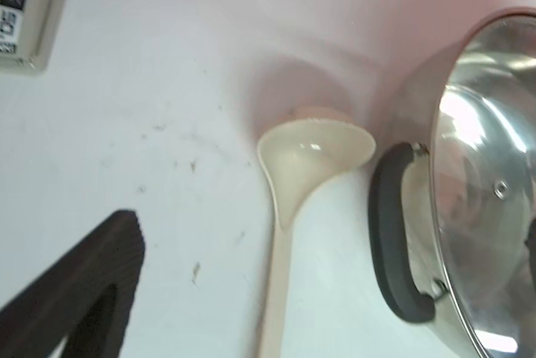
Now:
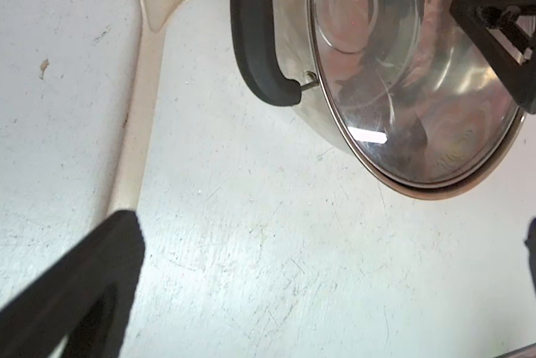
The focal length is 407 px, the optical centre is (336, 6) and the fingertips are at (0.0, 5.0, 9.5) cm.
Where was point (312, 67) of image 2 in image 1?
[440, 275]
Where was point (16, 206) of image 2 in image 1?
out of view
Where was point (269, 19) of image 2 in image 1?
[403, 235]
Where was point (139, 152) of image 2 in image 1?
out of view
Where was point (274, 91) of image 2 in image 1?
[410, 308]
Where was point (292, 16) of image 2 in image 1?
[414, 221]
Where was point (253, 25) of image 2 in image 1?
[390, 244]
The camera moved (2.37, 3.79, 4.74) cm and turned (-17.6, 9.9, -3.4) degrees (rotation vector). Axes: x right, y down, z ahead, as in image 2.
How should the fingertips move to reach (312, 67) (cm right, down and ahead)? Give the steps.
Same point in image 1: (440, 275)
Lens distortion: small, but non-square pixels can throw off triangulation
Depth ≈ 22.3 cm
Right of the camera ≈ -1.3 cm
Down from the camera ≈ 3.1 cm
Offset = (right, down, depth) - fingertips = (-1.3, 3.1, 22.3) - (0.0, 5.0, 9.5) = (-1.3, -1.9, 12.8) cm
Between the fingers? no
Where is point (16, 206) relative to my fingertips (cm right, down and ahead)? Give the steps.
Same point in image 1: out of view, so can't triangulate
Depth ≈ 23.2 cm
Right of the camera ≈ -18.3 cm
Down from the camera ≈ 10.7 cm
Offset = (right, down, depth) - fingertips = (-18.3, 10.7, 23.2) - (0.0, 5.0, 9.5) = (-18.3, 5.7, 13.7) cm
Between the fingers? no
